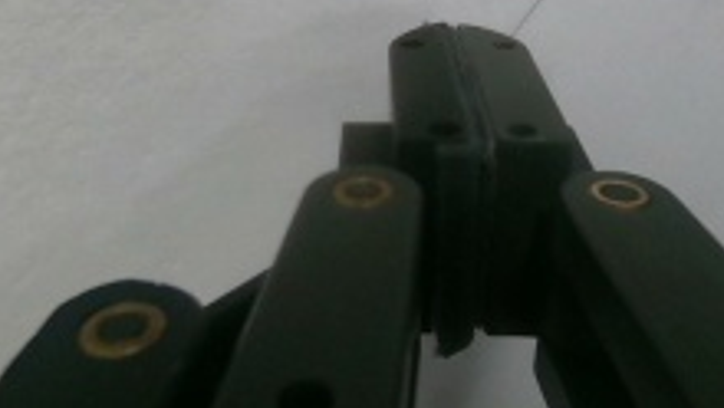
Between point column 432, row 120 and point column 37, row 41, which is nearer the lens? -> point column 432, row 120
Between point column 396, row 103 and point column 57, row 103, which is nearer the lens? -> point column 396, row 103
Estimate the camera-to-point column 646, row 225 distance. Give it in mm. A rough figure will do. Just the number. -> 74
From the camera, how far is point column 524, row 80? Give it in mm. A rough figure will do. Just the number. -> 92
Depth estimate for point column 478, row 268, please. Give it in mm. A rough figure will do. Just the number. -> 86
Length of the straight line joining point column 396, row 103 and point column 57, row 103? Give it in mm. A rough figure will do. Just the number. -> 55
